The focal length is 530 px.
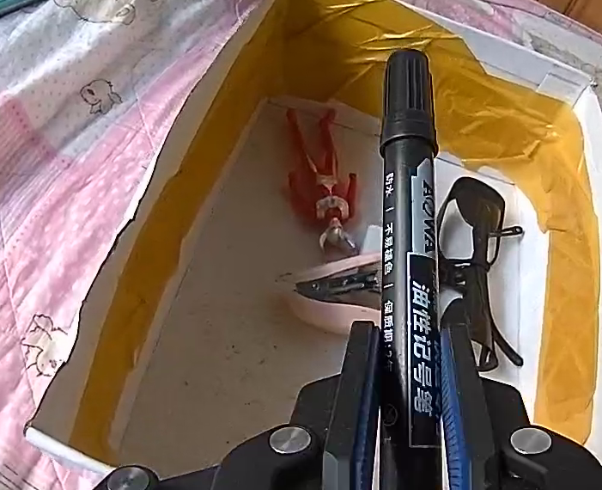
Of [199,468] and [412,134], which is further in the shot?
[199,468]

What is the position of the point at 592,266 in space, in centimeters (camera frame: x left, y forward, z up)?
(-15.8, 25.6, -1.4)

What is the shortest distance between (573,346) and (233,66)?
9.65 inches

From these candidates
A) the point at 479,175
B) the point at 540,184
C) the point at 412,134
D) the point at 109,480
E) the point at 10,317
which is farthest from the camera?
the point at 479,175

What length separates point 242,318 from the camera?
12.08 inches

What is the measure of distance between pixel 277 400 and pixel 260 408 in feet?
0.04

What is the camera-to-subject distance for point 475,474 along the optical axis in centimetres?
7.2

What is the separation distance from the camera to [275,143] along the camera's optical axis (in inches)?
14.92

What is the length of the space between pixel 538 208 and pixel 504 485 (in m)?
0.33

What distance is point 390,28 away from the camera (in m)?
0.33

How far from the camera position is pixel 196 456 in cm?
25.8

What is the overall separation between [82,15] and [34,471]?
0.34m

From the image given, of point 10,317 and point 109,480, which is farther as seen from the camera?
point 10,317

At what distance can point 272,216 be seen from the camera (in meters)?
0.35

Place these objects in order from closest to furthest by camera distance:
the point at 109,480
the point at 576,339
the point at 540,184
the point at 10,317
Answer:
the point at 109,480, the point at 576,339, the point at 10,317, the point at 540,184

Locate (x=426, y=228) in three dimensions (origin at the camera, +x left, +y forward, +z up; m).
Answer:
(-0.031, 0.128, 0.004)

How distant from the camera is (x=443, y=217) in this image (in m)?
0.36

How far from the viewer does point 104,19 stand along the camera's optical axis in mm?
385

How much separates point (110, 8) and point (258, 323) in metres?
0.28

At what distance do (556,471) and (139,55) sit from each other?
423 millimetres

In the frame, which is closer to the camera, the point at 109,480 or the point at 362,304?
the point at 109,480

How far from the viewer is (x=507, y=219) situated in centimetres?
38.0

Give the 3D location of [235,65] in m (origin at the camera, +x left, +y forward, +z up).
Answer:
(0.040, 0.287, 0.100)
